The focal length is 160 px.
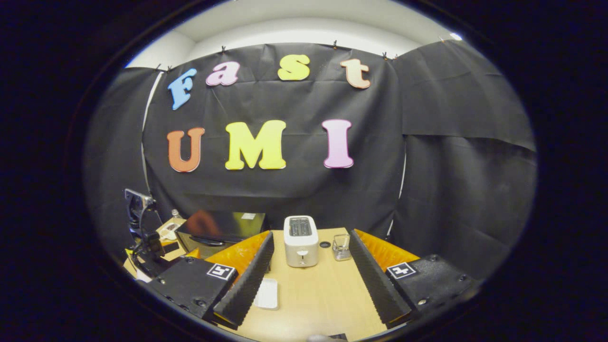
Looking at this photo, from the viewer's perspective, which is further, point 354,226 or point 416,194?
point 354,226

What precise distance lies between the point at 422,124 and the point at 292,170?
0.817m

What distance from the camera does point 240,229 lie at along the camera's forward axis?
480 mm

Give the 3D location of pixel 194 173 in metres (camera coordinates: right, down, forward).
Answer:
(-0.701, -0.006, 0.772)

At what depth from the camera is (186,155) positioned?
0.746 metres

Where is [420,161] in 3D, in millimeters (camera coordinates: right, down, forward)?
(651, -82, 688)

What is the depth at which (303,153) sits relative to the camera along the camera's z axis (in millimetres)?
825

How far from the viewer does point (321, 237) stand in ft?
2.326

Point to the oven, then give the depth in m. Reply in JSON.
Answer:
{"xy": [223, 230], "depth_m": 0.452}

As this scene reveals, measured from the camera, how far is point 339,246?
0.542 metres

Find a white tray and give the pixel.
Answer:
[267, 293]

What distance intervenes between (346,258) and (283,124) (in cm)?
81.5

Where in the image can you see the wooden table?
(323, 294)

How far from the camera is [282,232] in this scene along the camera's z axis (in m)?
0.741

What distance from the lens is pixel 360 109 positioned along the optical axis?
0.775 m

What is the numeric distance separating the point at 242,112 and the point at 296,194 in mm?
622

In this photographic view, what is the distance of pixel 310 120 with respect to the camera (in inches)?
31.73

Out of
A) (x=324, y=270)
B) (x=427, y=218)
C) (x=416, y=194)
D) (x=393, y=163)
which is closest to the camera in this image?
(x=324, y=270)

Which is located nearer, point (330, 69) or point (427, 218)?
point (427, 218)

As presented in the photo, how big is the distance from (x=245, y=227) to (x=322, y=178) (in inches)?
19.51
